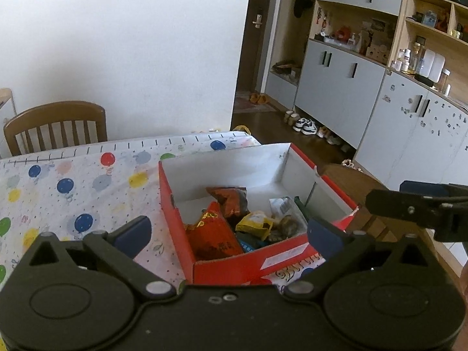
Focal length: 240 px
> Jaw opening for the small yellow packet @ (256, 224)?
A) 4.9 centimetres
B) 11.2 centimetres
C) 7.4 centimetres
A
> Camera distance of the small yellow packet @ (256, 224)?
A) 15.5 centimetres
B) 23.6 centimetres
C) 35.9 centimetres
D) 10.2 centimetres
C
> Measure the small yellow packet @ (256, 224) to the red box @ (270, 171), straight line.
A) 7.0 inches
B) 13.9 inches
A
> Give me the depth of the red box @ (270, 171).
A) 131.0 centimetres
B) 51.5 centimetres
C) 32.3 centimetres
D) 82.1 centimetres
B
